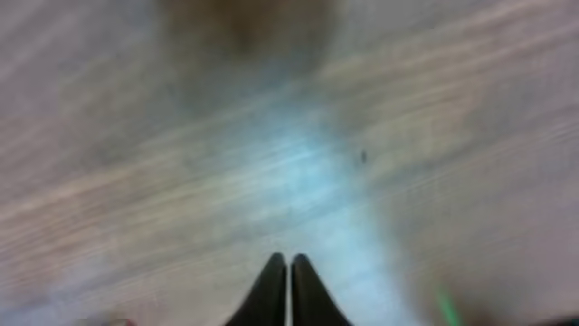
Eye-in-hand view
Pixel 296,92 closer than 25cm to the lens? yes
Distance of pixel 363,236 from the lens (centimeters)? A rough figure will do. about 20cm
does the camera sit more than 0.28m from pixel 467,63 no
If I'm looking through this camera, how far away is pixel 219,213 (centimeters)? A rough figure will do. about 17cm
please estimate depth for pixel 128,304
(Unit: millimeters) about 219mm
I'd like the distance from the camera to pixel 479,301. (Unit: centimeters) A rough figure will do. about 27cm
